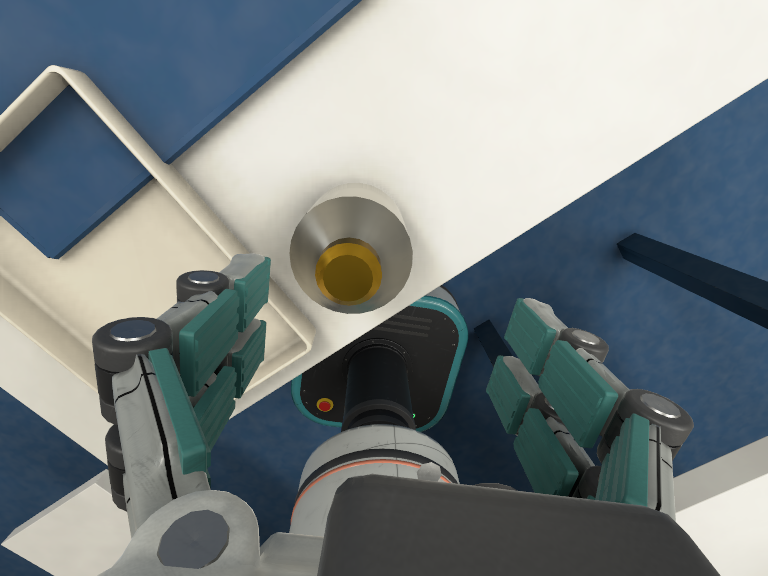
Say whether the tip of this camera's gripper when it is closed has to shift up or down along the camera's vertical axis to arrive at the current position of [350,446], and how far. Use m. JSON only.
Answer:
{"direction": "down", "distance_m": 0.235}

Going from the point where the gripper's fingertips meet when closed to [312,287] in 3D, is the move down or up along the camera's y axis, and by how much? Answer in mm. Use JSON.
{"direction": "up", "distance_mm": 21}

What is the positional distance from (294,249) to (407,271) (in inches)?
3.20

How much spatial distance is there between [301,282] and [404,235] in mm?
81

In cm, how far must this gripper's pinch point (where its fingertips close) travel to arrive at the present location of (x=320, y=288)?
9.8

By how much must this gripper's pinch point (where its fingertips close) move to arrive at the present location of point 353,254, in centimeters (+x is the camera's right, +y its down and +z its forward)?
(-2.0, -4.1, 7.4)

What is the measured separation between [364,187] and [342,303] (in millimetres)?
110

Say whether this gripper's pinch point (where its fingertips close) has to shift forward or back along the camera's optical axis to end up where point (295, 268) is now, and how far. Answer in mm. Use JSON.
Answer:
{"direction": "forward", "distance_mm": 114}

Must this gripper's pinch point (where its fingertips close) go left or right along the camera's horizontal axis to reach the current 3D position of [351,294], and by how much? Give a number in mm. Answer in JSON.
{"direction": "left", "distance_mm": 22}

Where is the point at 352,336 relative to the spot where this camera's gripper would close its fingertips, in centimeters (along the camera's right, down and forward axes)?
(-3.4, 2.9, 22.9)

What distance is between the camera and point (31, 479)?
142.1 cm

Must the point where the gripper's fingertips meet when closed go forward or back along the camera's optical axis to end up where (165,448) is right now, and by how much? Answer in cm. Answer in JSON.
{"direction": "back", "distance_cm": 9.0}

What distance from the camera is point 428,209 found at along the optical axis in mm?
331

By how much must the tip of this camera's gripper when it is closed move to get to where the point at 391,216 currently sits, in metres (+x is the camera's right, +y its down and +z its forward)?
(0.004, -0.070, 0.104)

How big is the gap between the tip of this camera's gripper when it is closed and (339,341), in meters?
0.238

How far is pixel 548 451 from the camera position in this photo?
116 millimetres

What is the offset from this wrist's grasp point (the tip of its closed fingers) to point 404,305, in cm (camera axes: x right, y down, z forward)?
(1.9, -0.4, 21.8)

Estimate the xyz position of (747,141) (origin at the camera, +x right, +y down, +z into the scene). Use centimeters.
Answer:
(100.4, -40.5, 102.2)

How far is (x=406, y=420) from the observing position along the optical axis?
79.3 centimetres

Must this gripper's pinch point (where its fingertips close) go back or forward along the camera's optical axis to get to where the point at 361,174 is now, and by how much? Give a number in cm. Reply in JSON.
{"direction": "forward", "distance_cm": 16.9}
